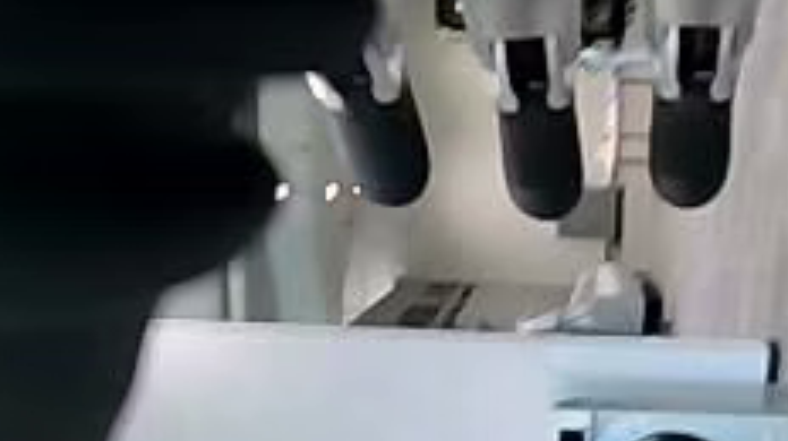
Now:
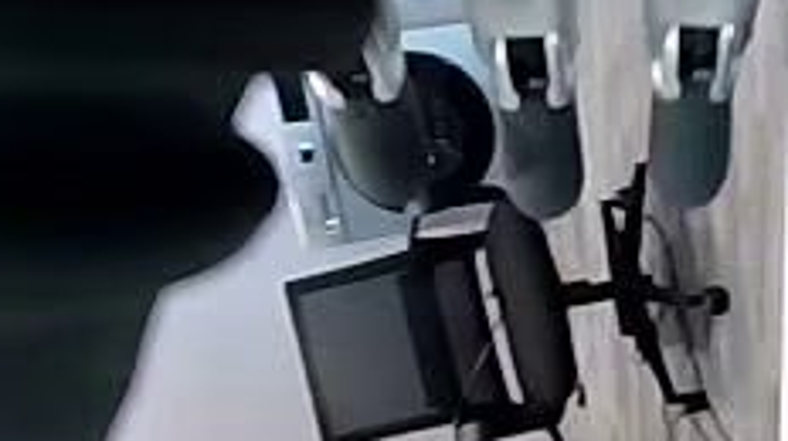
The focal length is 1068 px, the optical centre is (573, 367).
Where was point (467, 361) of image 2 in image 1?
out of view
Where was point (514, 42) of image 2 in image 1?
on the gripper
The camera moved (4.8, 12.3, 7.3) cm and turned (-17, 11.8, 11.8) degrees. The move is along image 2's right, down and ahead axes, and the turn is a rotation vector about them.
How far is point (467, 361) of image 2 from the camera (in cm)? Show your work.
Same point in image 1: out of view, so can't triangulate
Depth by eye ≈ 247.0 cm
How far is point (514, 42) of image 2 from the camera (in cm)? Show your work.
Same point in image 1: it moves with the camera, so can't triangulate
Depth by eye ≈ 15.5 cm
